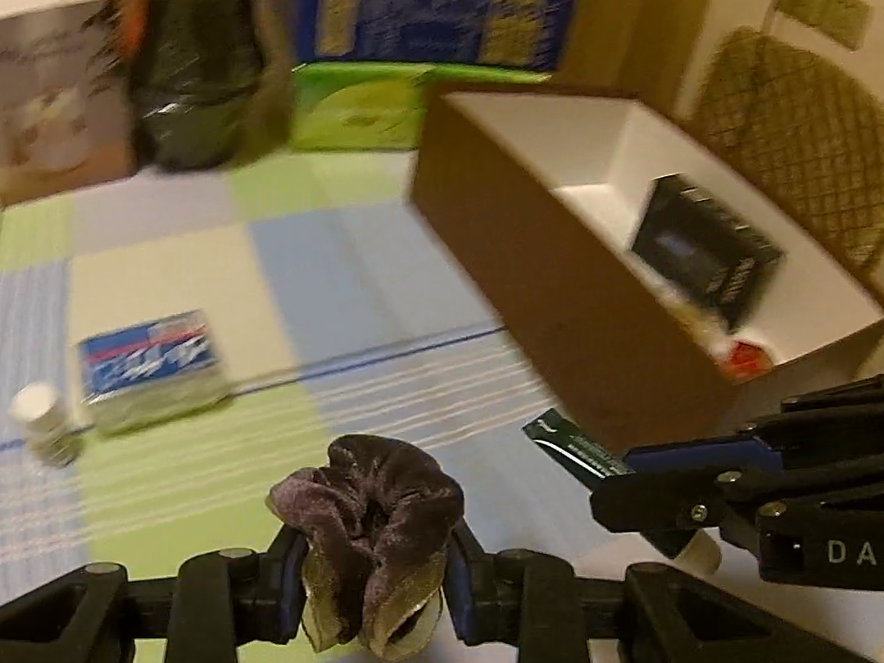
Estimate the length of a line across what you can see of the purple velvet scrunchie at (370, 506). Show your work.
Physical span ~ 5.0 cm
Edges: (349, 641), (373, 435)
Apparent span = sqrt((373 - 349)**2 + (641 - 435)**2) = 207 px
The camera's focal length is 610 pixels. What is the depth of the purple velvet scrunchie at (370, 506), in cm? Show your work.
Depth = focal length * physical span / apparent span = 610 * 5.0 / 207 = 14.7 cm
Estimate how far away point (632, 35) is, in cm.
84.8
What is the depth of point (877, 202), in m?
0.652
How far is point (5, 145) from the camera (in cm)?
42.7
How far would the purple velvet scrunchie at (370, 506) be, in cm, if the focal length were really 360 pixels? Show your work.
Depth = focal length * physical span / apparent span = 360 * 5.0 / 207 = 8.7 cm
